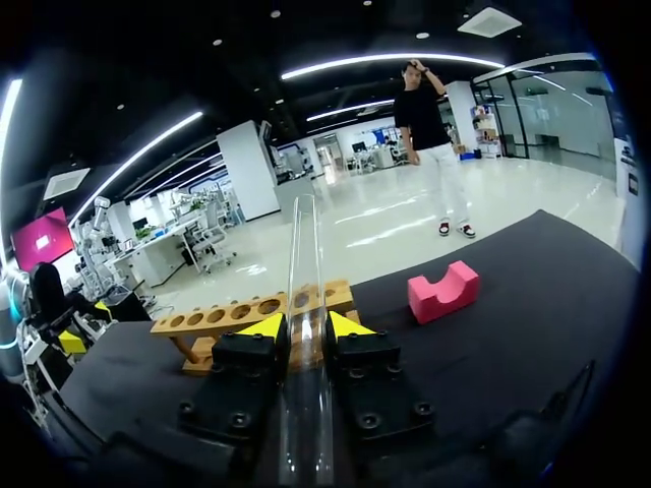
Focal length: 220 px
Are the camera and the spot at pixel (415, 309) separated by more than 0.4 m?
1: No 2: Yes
1
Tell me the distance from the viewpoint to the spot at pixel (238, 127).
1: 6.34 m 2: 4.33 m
2
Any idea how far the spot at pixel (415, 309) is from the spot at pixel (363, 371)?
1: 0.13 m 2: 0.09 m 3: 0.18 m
3
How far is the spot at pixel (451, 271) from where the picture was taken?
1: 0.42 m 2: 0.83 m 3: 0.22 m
3
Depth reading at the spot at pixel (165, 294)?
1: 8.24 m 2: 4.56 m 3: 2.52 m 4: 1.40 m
3
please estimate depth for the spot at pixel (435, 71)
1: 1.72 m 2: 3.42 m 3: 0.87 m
2
